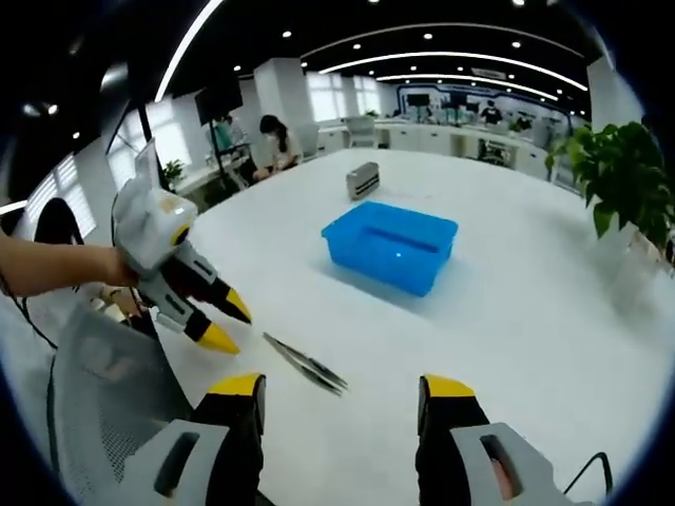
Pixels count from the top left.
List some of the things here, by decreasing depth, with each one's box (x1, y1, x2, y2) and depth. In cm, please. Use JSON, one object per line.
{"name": "black monitor", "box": [407, 94, 430, 106], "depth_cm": 385.5}
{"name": "black monitor", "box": [451, 92, 467, 109], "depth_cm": 336.0}
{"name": "gray mesh chair", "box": [345, 116, 379, 149], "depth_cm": 250.7}
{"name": "green potted plant", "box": [162, 159, 185, 188], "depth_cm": 206.2}
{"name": "gray mesh chair", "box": [293, 123, 320, 161], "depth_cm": 203.4}
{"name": "blue plastic bin", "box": [322, 201, 458, 296], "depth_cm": 33.2}
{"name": "metal tweezers", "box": [263, 332, 348, 396], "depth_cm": 20.8}

